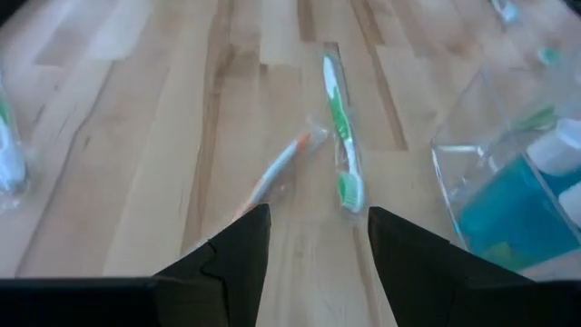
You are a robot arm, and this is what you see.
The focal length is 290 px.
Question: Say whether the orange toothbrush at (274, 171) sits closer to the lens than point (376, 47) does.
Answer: Yes

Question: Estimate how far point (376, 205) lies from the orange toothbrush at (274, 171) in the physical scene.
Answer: 8.0 cm

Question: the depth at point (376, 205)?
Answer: The depth is 21.9 cm.

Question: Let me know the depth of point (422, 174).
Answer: 23.8 cm or so.

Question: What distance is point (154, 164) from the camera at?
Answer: Approximately 22.4 cm.

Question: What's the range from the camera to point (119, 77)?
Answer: 27.7 cm.

